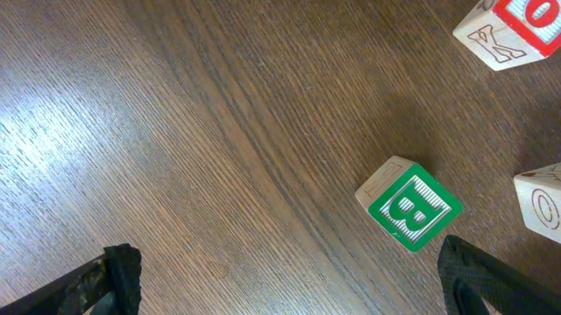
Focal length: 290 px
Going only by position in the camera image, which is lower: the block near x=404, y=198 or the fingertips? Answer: the fingertips
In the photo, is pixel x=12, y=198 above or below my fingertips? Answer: above
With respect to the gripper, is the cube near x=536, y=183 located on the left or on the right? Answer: right
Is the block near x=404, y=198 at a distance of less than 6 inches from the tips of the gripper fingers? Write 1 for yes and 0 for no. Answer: 1
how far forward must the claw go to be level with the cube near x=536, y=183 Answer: 0.044 meters
